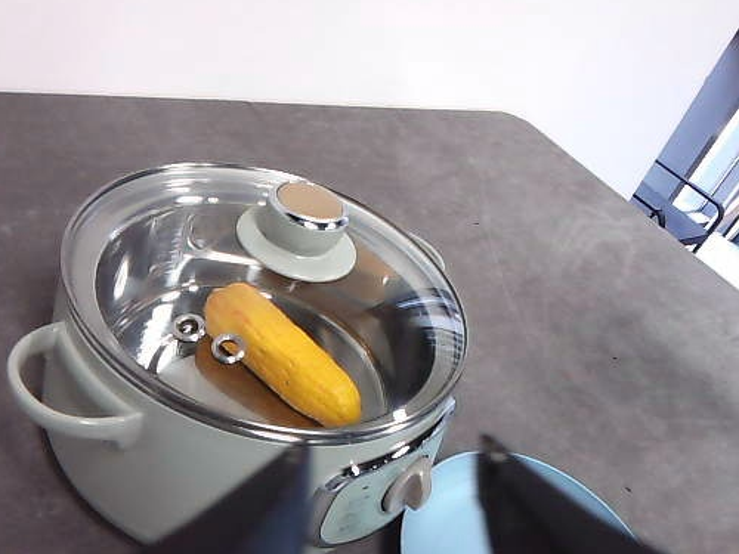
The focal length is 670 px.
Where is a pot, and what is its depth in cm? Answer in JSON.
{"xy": [158, 424], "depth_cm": 31.7}
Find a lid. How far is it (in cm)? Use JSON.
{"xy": [169, 234], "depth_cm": 44.0}
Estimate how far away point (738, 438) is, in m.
0.692
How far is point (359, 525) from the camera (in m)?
0.376
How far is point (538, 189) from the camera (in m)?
0.985
